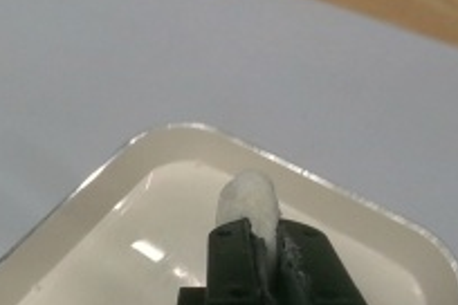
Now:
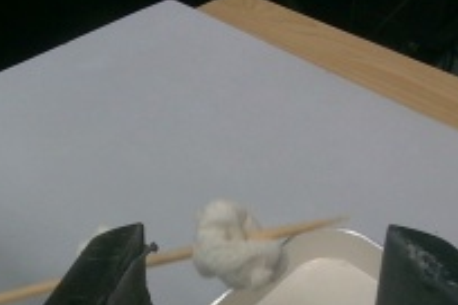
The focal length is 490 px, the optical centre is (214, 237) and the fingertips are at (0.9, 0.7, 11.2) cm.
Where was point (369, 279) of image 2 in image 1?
[227, 177]
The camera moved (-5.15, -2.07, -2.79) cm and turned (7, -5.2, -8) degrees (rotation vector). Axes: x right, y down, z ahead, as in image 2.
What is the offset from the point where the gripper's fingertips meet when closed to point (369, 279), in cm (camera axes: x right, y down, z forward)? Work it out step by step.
Match in image 1: (227, 177)
Lens distortion: small
With the camera's turn undone = (227, 177) rotated by (-7, 5.2, 8) degrees = (275, 242)
Shift in x = 275 - 369 = -94 px
Pixels from centre = 275 - 214 = 61 px
Depth = (focal length * move right - pixels from centre * move ahead) / shift = (490 * (-5.15) - 61 * (-2.79)) / (-94) = (-2523.5 - (-170.19)) / (-94) = -2353.31 / (-94) = 25.0 cm
Right of the camera = (x - centre x) * depth / focal length = (369 - 214) * 25.0 / 490 = 7.9 cm
Down from the camera = (y - centre y) * depth / focal length = (279 - 237) * 25.0 / 490 = 2.1 cm
From the fingertips = (right, down, depth) - fingertips = (7.9, 2.1, 25.0) - (0.9, 0.7, 11.2) = (7.0, 1.4, 13.8) cm
Between the fingers? no
